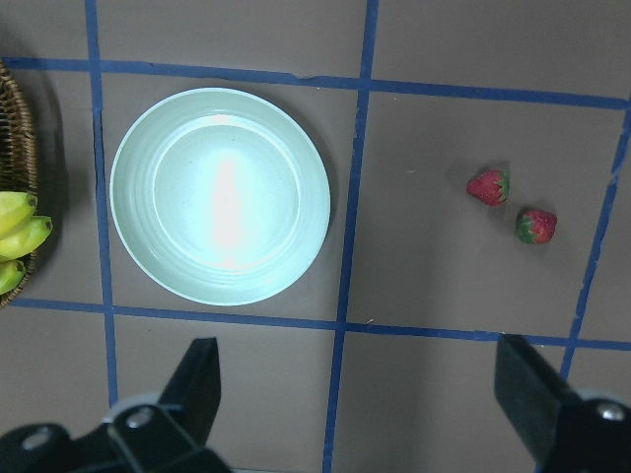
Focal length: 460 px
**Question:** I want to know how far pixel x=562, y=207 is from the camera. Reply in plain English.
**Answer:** From the lens, pixel x=562, y=207 is about 43.7 centimeters away.

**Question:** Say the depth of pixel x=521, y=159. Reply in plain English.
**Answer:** From the viewpoint of this photo, pixel x=521, y=159 is 42.4 centimeters away.

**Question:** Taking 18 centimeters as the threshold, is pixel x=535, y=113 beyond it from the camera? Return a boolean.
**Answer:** true

